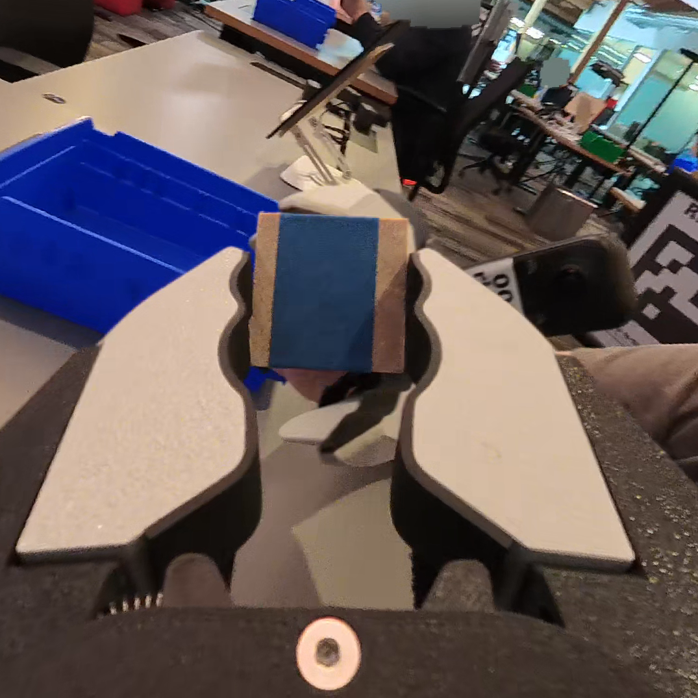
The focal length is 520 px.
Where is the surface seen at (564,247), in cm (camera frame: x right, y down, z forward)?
(10.2, -5.0, 24.5)

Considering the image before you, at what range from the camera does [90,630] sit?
5.4 centimetres

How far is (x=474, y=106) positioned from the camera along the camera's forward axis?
2.160m

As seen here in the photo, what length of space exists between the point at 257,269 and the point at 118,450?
0.209ft

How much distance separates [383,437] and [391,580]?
285 millimetres

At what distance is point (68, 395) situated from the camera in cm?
8.3

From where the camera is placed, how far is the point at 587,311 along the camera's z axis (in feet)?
0.804

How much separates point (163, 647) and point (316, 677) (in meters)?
0.015

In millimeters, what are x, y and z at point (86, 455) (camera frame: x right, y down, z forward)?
(-36, 14, 74)

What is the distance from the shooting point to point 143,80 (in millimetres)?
1092

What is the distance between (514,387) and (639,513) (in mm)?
25

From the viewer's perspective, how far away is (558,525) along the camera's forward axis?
0.069 metres

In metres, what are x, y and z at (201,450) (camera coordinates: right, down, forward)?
(-0.021, 0.014, 0.076)

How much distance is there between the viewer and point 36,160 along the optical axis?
0.460 metres

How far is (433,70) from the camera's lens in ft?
6.670

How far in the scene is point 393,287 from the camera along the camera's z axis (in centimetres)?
12.8

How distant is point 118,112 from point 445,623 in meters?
1.057
